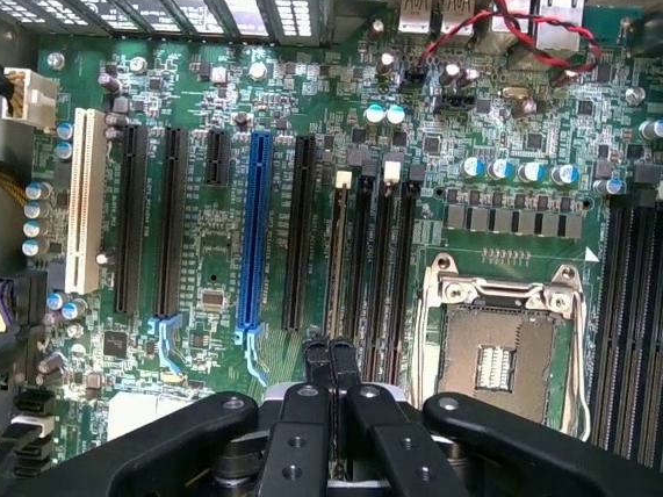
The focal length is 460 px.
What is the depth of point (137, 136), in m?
0.209
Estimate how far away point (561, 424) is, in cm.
20.7
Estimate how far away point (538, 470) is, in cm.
8.4
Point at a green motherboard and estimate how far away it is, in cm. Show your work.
Location: (470, 218)
Opposite edges: (101, 245), (606, 218)
Span in the image = sqrt((606 - 101)**2 + (245 - 218)**2) = 506 px
Physical span ~ 23.6 cm
Depth = focal length * physical span / span in the image = 460 * 23.6 / 506 = 21.5 cm
